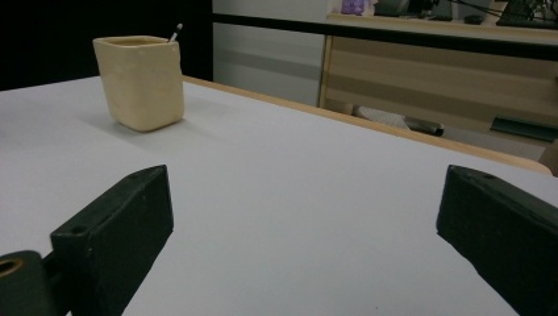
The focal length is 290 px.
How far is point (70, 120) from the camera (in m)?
0.404
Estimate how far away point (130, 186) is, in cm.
7.6
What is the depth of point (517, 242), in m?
0.063
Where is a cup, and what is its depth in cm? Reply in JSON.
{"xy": [138, 59], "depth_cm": 33.1}
